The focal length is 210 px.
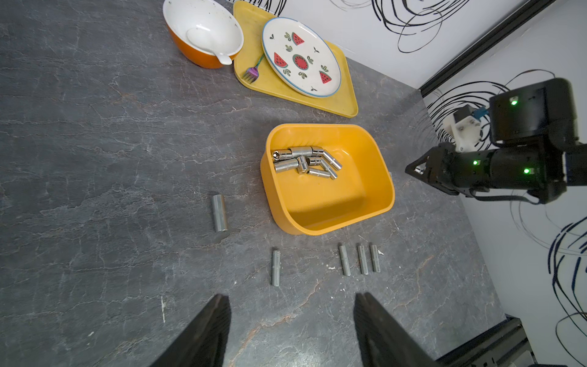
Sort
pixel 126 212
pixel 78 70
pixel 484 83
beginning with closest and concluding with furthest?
pixel 126 212
pixel 78 70
pixel 484 83

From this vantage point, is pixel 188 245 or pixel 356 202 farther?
pixel 356 202

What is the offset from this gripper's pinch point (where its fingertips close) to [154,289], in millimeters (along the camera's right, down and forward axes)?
(-155, 58, 136)

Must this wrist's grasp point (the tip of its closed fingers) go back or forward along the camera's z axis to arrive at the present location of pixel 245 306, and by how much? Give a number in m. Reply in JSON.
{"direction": "forward", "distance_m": 0.172}

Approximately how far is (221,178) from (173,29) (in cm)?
20.8

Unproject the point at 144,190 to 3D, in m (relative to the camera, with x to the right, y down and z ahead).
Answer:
(-0.185, 0.005, 0.259)

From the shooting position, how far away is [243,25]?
43.4 cm

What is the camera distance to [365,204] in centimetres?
41.9

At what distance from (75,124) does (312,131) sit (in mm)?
319

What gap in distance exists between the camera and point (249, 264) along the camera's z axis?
0.29 metres

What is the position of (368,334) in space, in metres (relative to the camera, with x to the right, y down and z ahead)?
(0.030, 0.054, 0.079)

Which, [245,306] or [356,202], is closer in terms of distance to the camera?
[245,306]

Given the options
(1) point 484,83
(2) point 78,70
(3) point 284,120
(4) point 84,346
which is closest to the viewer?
(4) point 84,346

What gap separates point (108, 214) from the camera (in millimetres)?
234

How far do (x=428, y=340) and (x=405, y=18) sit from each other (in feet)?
2.39

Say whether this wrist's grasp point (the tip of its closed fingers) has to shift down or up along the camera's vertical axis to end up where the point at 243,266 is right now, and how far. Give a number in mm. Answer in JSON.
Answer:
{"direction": "down", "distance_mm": 53}

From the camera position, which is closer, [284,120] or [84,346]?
[84,346]

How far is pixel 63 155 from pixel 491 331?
86.5 centimetres

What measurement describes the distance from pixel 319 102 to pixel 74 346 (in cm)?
49.9

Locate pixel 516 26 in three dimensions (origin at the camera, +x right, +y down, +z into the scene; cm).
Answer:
(63.2, -41.9, 57.4)

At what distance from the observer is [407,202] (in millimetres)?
502

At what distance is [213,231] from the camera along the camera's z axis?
28.0 centimetres

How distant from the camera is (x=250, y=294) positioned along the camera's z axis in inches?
10.82

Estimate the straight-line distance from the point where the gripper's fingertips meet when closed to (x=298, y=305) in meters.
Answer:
0.23

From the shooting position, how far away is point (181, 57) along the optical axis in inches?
13.62

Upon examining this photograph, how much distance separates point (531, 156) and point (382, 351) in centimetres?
34.6

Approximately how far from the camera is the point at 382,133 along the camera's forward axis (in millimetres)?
554
